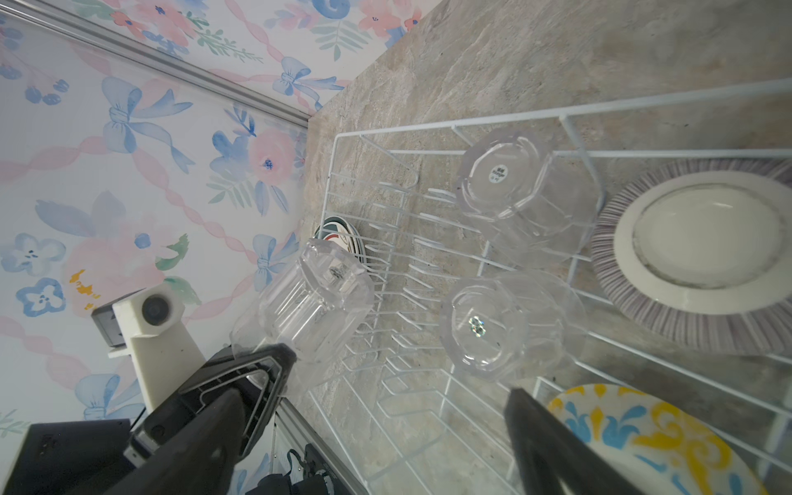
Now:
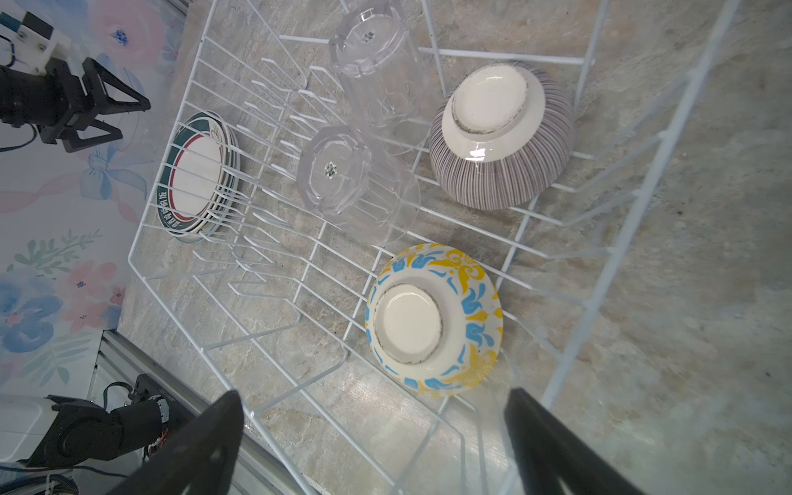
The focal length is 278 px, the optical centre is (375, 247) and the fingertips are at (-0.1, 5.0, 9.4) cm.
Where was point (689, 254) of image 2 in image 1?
out of view
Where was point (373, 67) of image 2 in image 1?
[512, 211]
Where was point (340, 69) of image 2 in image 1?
[470, 212]
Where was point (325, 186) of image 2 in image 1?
[475, 344]
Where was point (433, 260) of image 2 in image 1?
[637, 434]
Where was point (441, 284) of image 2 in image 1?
[662, 484]
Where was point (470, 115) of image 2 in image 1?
[671, 256]
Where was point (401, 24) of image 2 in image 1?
[539, 157]
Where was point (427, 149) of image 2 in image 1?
[585, 258]
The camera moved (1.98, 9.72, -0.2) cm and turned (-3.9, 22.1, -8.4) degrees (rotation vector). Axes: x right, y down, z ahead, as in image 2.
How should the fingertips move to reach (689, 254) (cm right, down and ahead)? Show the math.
In image 1: out of view, so can't triangulate
Depth by eye ≈ 19.2 cm
Right of the camera ≈ 21.9 cm
Down from the camera ≈ 0.4 cm
Offset = (right, down, depth) - fingertips = (21.9, 0.4, 19.2) - (-0.1, 5.0, 9.4) = (22.0, -4.6, 9.8) cm
Would the fingertips close on that exact spot? no
